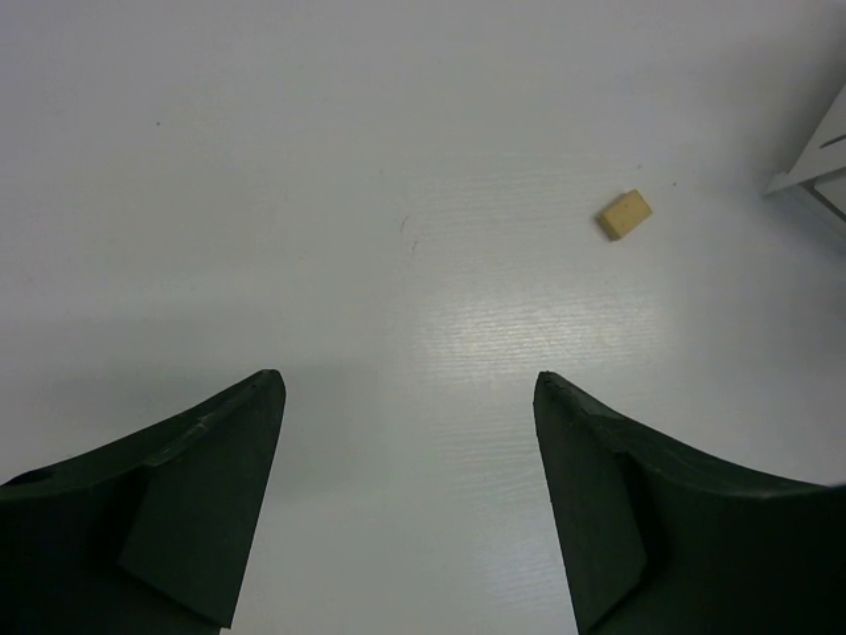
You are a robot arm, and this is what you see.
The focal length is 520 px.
the white box near <813, 164> depth (from camera): 14.1 in
the eraser near <624, 213> len: 1.4 in
the eraser near <624, 213> width across: 1.0 in
the eraser near <624, 213> camera range: 14.3 in
